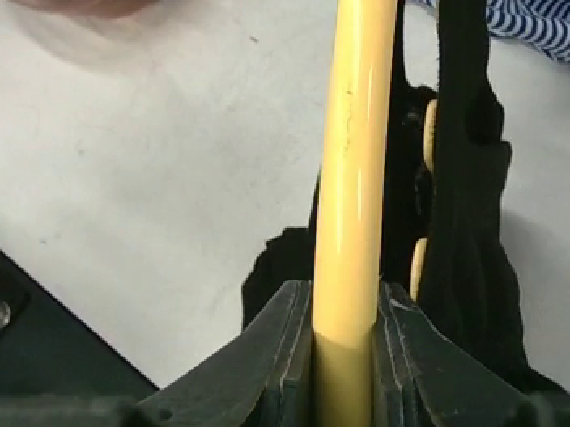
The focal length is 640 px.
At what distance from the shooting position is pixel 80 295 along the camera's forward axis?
68.3cm

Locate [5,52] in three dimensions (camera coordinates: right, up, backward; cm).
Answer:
(-35.3, 20.5, -83.8)

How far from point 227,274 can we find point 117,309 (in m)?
0.123

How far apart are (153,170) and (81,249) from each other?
113 mm

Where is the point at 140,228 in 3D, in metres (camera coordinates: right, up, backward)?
(-0.149, -0.016, -0.680)

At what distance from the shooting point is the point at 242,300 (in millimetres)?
614

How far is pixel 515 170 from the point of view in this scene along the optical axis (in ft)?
1.817

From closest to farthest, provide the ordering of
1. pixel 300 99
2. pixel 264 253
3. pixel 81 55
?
pixel 264 253 < pixel 300 99 < pixel 81 55

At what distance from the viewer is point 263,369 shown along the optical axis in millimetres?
89

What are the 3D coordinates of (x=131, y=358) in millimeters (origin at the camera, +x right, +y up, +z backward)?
(-147, -141, -639)

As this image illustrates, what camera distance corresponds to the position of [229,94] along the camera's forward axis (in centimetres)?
69.2

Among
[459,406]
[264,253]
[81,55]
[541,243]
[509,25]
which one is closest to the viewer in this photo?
[459,406]

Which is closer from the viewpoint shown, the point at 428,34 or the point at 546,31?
the point at 546,31

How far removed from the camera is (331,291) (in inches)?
4.40

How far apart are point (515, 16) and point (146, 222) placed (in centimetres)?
41.9

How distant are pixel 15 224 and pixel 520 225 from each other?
0.546 metres

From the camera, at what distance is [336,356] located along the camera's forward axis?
4.36 inches

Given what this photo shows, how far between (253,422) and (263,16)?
684mm

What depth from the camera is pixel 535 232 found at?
53.2 centimetres

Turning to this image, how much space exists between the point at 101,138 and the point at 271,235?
9.73 inches

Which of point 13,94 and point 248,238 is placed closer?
point 248,238

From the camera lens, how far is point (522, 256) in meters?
0.530
